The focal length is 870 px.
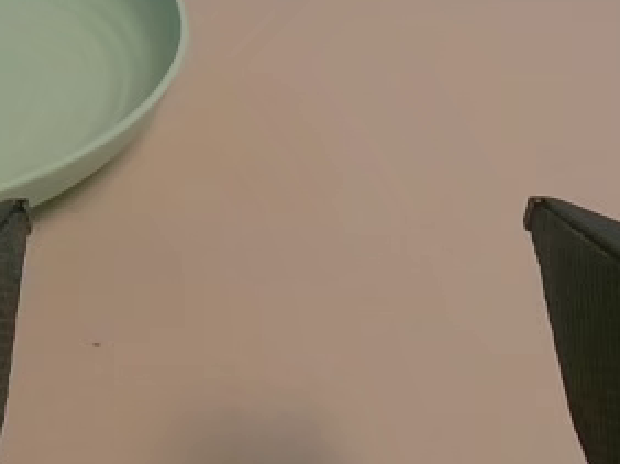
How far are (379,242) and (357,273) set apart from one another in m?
0.013

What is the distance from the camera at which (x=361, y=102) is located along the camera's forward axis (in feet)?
0.872

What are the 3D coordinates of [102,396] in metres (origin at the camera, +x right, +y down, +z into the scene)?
(-0.042, 0.033, 0.172)

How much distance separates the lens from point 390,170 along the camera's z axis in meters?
0.242

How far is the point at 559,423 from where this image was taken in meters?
0.189

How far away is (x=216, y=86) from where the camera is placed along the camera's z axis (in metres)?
0.260

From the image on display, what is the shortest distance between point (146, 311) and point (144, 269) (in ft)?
0.043

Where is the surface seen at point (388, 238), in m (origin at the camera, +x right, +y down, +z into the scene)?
(0.019, 0.001, 0.222)

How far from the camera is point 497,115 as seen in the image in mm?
271

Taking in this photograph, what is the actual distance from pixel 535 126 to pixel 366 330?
0.105m

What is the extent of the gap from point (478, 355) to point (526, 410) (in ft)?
0.051

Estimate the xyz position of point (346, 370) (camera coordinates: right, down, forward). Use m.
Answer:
(0.007, 0.029, 0.188)

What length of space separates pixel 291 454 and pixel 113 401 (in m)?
0.037

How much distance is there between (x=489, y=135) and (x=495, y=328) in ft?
0.253

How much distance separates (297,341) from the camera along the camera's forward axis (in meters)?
0.192

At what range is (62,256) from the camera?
0.653 ft

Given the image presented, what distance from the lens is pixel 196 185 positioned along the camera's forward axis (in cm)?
22.6

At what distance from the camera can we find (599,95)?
287mm
